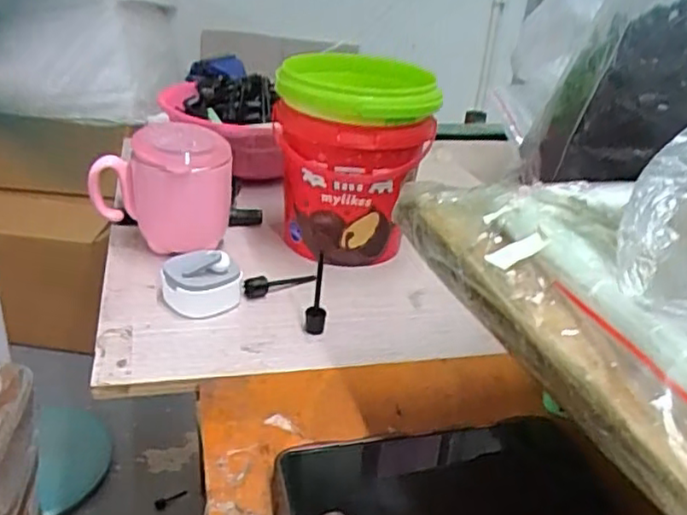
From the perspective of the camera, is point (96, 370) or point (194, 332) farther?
point (194, 332)

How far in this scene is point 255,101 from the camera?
0.68 m

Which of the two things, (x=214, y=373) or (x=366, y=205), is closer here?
(x=214, y=373)

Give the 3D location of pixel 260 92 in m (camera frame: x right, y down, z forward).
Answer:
(-0.083, -0.166, 0.664)

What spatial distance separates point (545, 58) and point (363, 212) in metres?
0.32

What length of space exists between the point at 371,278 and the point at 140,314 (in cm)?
18.8

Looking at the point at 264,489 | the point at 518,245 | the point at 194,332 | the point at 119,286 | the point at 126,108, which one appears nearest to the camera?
the point at 518,245

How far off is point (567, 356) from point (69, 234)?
142.4 centimetres

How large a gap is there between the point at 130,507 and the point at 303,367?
914 millimetres

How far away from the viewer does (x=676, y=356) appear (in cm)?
20.5

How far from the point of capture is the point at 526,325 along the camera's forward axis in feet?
0.81

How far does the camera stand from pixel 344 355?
455mm

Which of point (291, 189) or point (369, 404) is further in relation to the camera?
point (291, 189)

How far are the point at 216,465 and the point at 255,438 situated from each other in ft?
0.09

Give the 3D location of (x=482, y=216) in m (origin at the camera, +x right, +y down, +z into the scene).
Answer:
(0.066, -0.019, 0.314)

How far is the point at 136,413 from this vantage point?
1342mm

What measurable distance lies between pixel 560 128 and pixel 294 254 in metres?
0.24

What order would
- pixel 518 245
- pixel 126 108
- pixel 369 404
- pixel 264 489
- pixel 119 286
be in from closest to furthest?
pixel 518 245
pixel 264 489
pixel 369 404
pixel 119 286
pixel 126 108

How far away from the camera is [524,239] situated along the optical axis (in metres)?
0.29

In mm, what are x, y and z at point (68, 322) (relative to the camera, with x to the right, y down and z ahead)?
(-627, 149, 1507)

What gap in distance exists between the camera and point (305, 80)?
518 mm

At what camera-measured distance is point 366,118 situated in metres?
0.49

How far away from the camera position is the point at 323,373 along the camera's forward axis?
0.43 m
